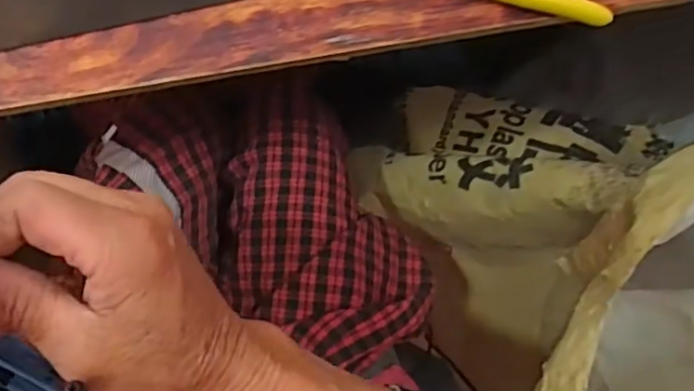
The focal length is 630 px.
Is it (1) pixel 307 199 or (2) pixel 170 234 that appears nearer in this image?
(2) pixel 170 234

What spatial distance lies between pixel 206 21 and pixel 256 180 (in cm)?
24.0

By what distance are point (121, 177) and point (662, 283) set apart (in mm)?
555

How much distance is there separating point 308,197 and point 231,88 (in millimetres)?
181

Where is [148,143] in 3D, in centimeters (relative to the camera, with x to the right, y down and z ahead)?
(-17.6, -4.6, 53.7)

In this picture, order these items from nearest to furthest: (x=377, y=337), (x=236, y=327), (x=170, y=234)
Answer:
(x=170, y=234) → (x=236, y=327) → (x=377, y=337)

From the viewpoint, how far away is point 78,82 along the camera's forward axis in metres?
0.321

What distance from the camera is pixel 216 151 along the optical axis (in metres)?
0.582

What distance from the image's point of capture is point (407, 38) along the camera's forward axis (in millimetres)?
360

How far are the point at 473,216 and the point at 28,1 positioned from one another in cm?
51.9

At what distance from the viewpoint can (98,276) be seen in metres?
0.212

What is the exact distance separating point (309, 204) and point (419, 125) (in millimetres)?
379

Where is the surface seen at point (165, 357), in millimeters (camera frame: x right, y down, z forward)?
(-67, 60, 226)

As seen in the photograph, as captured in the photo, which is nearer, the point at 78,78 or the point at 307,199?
the point at 78,78

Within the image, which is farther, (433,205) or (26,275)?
(433,205)

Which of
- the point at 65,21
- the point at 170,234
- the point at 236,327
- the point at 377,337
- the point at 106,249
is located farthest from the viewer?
the point at 377,337

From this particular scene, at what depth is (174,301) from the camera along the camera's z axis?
0.739 ft

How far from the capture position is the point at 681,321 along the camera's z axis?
615mm

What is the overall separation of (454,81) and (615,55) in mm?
263

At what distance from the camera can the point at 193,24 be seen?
1.105ft

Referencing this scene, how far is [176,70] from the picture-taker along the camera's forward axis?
0.332 metres

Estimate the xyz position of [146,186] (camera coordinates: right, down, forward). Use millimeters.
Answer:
(-169, -7, 511)

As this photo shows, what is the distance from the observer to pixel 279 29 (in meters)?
0.346
